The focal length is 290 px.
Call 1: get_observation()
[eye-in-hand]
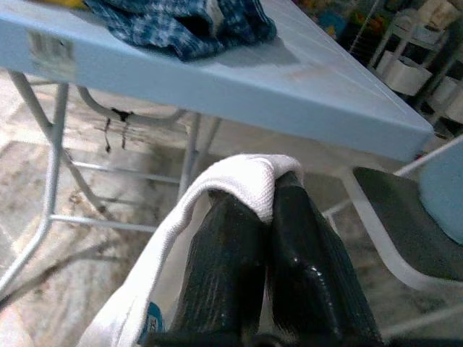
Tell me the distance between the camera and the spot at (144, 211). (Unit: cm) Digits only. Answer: 106.0
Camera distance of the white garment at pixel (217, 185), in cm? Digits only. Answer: 7.7
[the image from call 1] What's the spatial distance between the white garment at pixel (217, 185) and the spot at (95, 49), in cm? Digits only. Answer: 22.6
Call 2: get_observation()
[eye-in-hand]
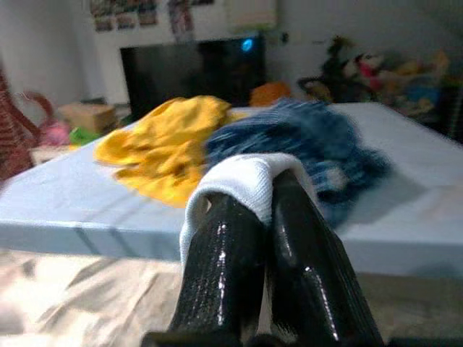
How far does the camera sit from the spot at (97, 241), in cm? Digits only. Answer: 35.1
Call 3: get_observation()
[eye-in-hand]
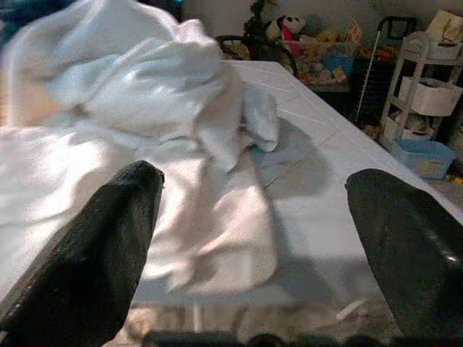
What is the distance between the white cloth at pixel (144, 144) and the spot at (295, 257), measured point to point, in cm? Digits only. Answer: 13.2
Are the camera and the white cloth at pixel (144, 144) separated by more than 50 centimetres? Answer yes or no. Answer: No
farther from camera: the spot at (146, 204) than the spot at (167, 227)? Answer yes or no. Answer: No
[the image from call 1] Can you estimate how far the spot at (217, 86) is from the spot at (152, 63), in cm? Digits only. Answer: 6.0
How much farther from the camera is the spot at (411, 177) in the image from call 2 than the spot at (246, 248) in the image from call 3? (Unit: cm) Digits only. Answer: 20.7
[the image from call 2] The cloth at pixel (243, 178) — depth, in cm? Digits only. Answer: 7.3
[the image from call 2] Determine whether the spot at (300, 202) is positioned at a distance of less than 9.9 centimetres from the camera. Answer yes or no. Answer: Yes
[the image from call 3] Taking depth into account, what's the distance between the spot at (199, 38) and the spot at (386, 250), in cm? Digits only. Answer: 21.2
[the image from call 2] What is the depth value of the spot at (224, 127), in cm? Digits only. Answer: 37.3
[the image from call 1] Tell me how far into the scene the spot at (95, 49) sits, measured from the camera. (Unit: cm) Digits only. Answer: 24.4
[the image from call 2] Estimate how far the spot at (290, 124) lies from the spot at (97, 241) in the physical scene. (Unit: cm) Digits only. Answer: 26.9
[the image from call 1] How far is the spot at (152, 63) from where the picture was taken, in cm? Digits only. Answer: 25.4
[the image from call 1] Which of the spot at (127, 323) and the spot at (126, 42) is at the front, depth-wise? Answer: spot at (127, 323)
